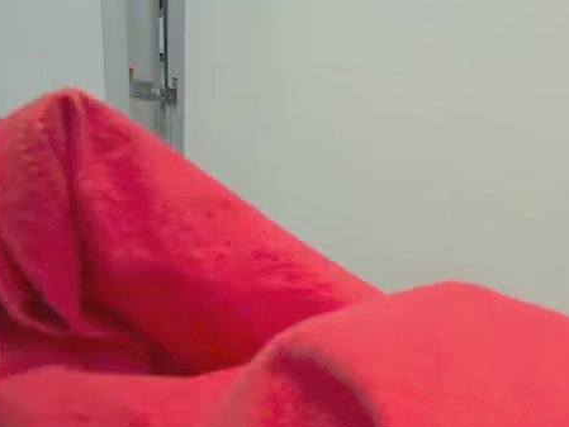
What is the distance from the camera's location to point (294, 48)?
0.686 meters

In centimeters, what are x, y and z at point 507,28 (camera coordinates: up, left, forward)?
(16.6, -19.5, 53.7)

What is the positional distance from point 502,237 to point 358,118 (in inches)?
7.68

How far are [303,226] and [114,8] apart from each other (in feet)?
0.927

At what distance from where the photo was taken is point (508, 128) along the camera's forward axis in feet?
1.835

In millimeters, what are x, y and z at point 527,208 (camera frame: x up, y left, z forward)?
(7, -229, 566)

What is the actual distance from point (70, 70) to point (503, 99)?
40.3 centimetres

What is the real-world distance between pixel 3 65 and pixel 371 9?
322 millimetres

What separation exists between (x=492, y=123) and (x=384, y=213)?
15.7cm

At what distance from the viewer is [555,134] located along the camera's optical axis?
0.533 m

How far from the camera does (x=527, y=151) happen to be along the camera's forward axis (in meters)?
0.553

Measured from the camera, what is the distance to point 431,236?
25.11 inches

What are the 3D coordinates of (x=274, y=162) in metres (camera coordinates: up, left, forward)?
(0.056, 0.008, 0.741)

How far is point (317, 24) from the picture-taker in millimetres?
660

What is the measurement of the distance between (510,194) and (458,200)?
2.21 inches

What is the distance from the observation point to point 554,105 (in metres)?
0.528

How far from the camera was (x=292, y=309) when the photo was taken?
0.137m

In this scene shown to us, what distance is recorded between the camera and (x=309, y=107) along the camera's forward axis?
27.30 inches
